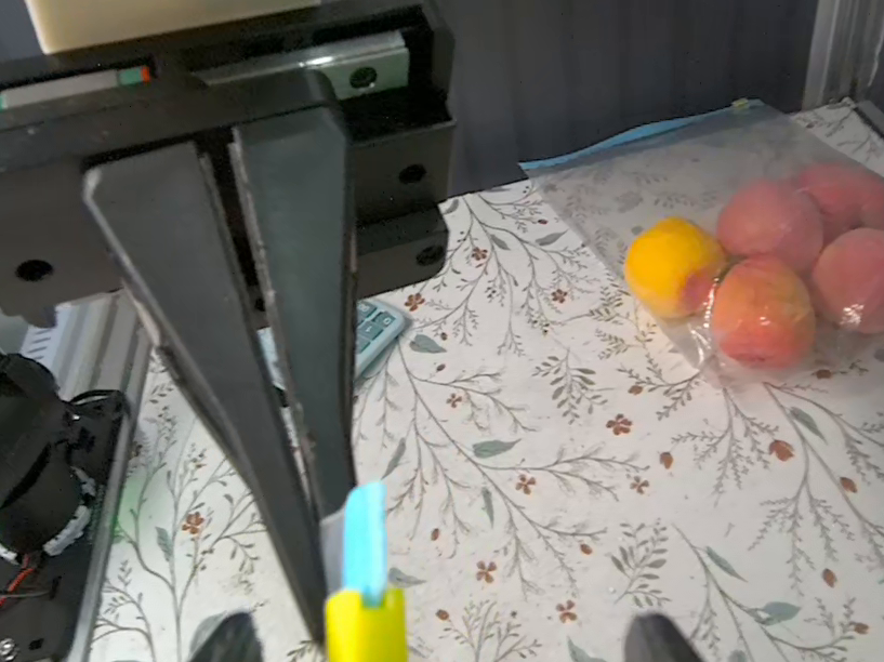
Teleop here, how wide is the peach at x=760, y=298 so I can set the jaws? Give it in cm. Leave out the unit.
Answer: 7
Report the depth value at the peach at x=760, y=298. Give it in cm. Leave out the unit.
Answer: 49
